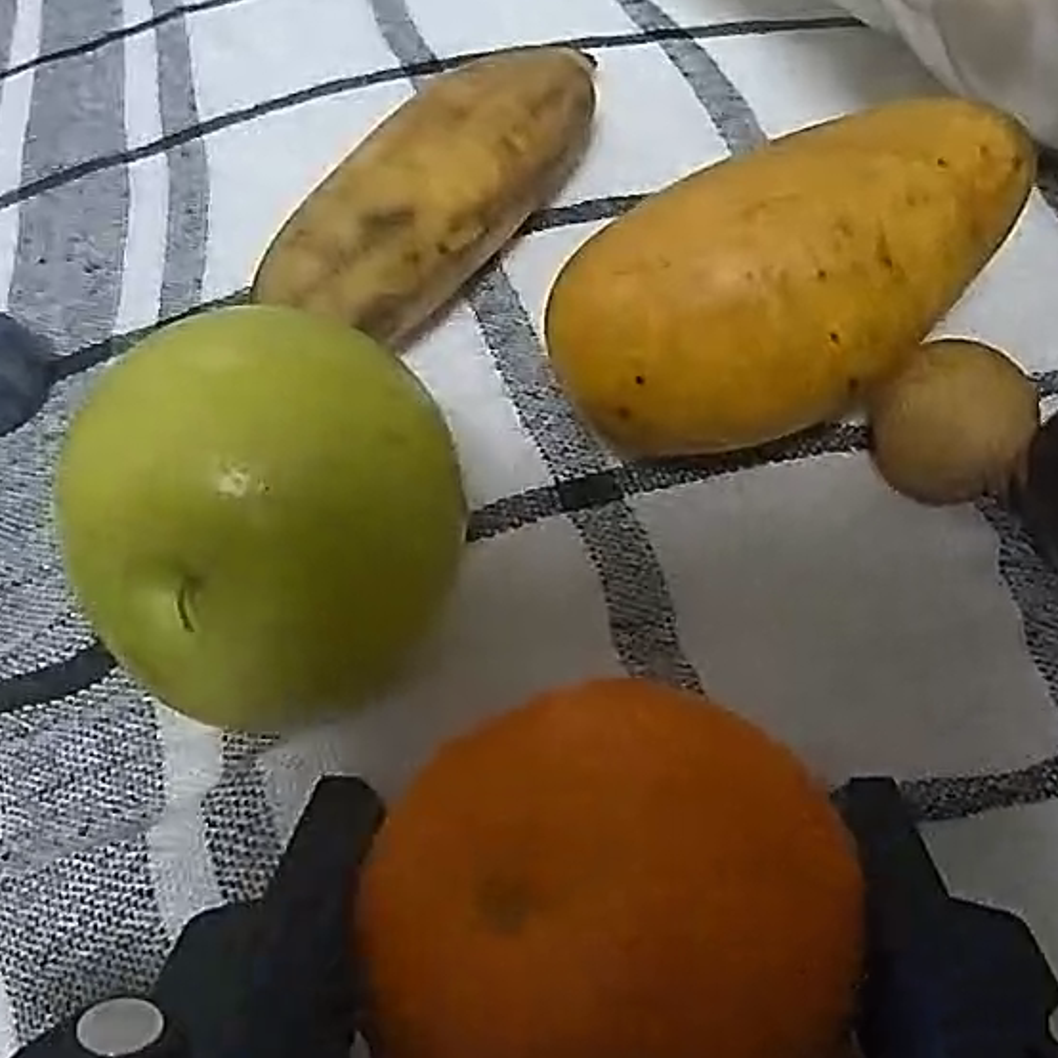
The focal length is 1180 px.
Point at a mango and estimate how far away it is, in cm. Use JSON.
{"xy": [785, 268], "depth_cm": 14.0}
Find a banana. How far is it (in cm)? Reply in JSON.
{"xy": [430, 191], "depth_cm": 17.4}
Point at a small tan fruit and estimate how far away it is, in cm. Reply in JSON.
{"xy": [953, 417], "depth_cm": 15.1}
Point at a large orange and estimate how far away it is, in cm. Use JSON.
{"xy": [608, 931], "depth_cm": 8.7}
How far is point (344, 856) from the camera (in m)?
0.100
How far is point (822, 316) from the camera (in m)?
0.141
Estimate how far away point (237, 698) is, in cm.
12.3
